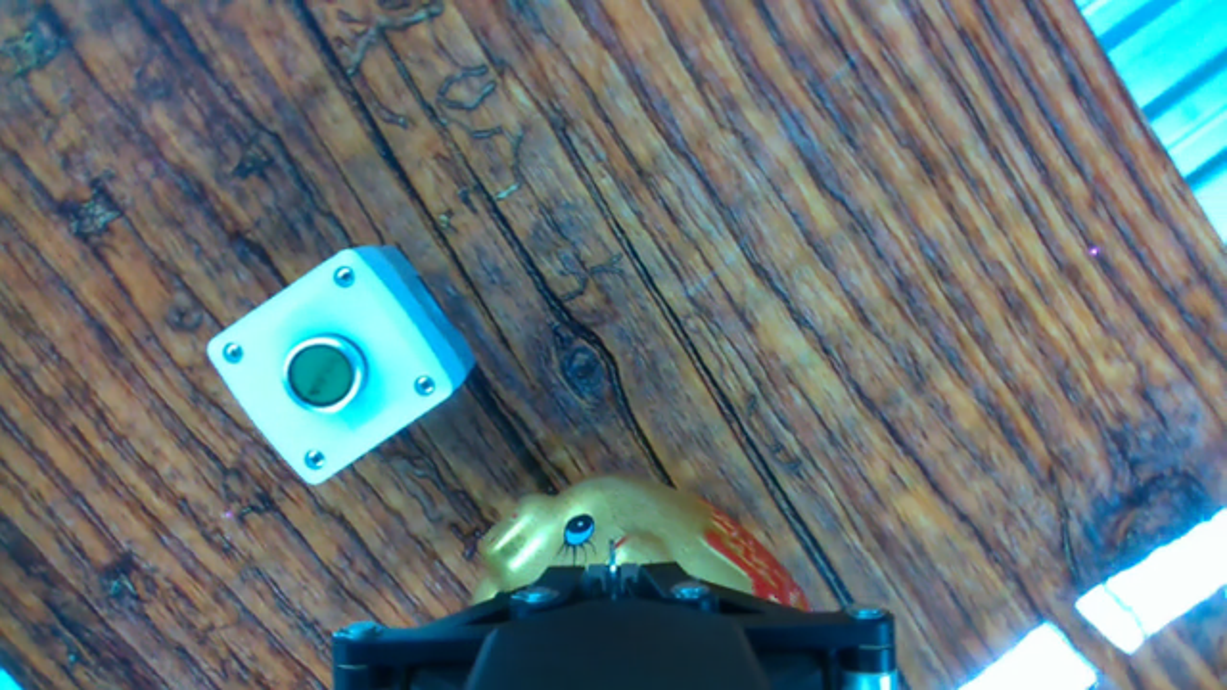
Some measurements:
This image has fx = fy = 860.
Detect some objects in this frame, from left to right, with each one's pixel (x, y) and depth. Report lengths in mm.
white push button box: [357, 349]; 338 mm
gold figurine: [627, 520]; 347 mm

